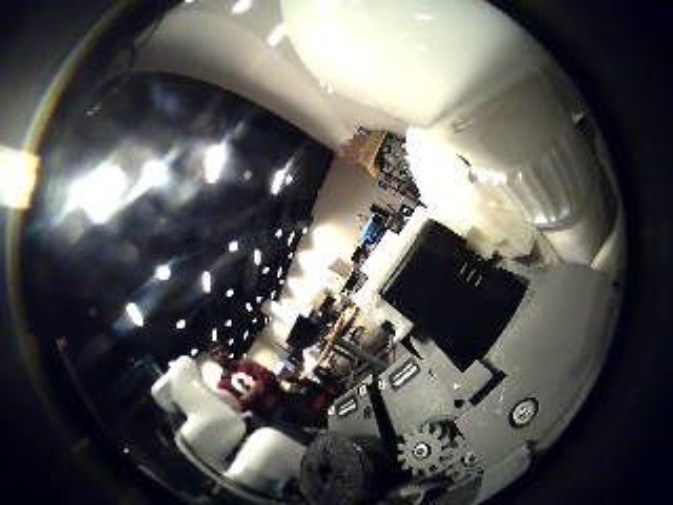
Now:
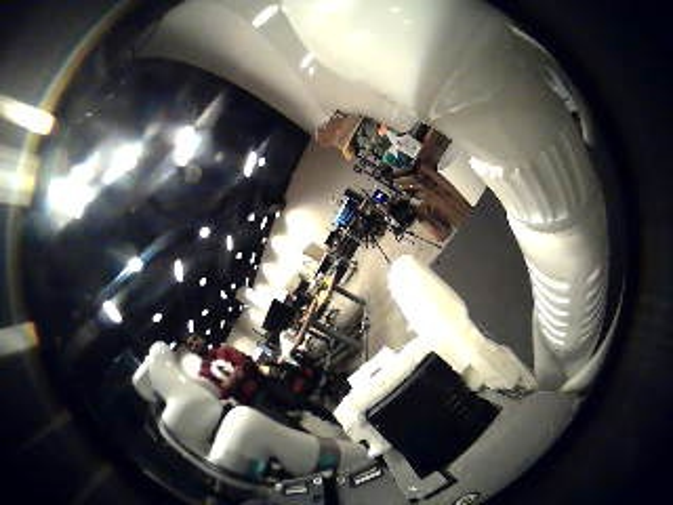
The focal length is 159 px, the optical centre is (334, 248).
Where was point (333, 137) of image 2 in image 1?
[357, 154]
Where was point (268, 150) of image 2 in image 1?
[294, 167]
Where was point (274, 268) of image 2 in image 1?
[300, 282]
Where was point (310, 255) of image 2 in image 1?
[336, 271]
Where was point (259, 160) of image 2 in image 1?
[286, 178]
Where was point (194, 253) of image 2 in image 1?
[222, 266]
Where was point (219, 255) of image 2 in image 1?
[247, 269]
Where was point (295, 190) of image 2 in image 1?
[322, 207]
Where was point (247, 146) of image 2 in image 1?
[272, 162]
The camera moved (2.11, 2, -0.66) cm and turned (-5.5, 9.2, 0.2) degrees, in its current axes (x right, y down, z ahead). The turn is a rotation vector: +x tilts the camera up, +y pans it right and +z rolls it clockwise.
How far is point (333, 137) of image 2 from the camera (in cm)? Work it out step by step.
Match in image 1: (357, 154)
Lens distortion: too large to triangulate
Depth ≈ 169.4 cm
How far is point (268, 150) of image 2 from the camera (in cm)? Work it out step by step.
Match in image 1: (294, 167)
Lens distortion: too large to triangulate
Depth ≈ 390.1 cm
